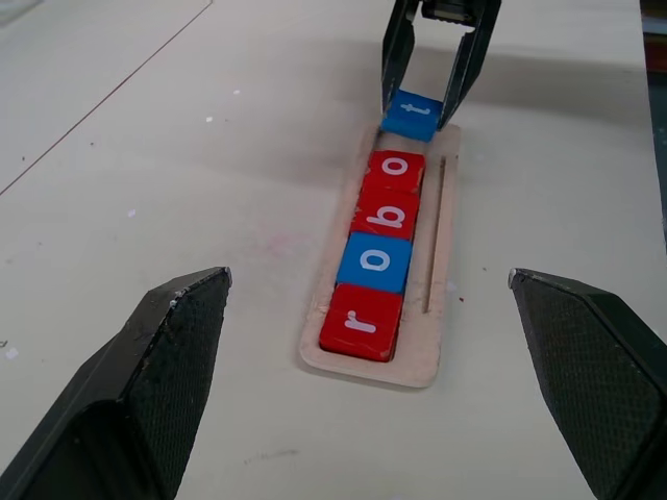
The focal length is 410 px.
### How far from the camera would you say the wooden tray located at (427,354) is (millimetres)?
about 168 mm

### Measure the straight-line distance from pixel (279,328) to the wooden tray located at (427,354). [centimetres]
about 6.4 cm

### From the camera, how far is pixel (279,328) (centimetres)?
about 18.1 cm

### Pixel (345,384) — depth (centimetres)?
about 16.6 cm

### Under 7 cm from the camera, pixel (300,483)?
nope

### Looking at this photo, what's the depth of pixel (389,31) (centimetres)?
about 23.2 cm

